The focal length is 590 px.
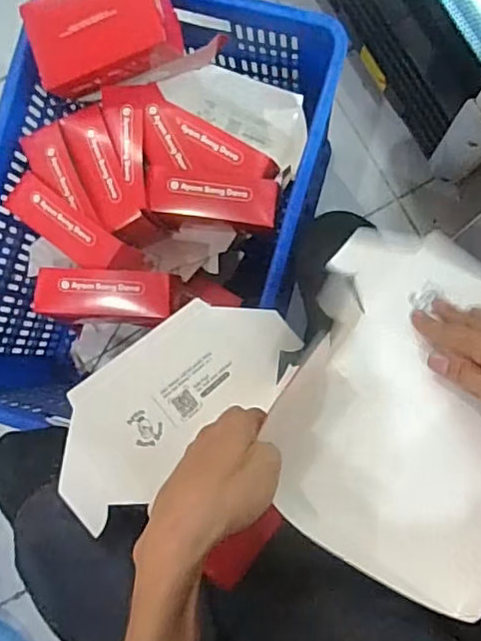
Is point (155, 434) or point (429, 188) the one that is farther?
point (429, 188)

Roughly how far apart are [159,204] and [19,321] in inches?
13.53

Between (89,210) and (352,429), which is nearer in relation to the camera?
(352,429)

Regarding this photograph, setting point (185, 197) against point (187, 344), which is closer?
point (187, 344)

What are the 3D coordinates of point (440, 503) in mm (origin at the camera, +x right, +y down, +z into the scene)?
(149, 136, 435)

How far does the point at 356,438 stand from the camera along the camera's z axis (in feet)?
1.537

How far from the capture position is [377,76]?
40.43 inches

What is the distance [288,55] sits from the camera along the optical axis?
2.708 ft

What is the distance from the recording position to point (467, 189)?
3.448 ft

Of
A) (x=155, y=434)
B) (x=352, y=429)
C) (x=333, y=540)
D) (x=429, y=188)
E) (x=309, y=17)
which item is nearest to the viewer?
(x=333, y=540)

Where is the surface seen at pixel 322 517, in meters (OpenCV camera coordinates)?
(0.062, 0.146, 0.439)

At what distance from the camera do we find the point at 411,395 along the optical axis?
0.478 m

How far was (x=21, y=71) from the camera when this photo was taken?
784mm

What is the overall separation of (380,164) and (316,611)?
2.895 feet

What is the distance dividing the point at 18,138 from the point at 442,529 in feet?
2.345

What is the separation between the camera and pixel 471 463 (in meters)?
0.448

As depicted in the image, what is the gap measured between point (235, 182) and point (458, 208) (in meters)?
0.505

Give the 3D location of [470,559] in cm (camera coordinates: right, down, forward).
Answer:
(16.0, 16.5, 40.6)

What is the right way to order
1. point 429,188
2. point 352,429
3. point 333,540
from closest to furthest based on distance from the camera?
point 333,540 → point 352,429 → point 429,188

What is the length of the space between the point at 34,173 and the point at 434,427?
60.5 cm

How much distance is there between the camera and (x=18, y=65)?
2.558 ft

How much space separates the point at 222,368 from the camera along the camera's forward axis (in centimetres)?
60.0

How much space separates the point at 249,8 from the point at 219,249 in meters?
0.325
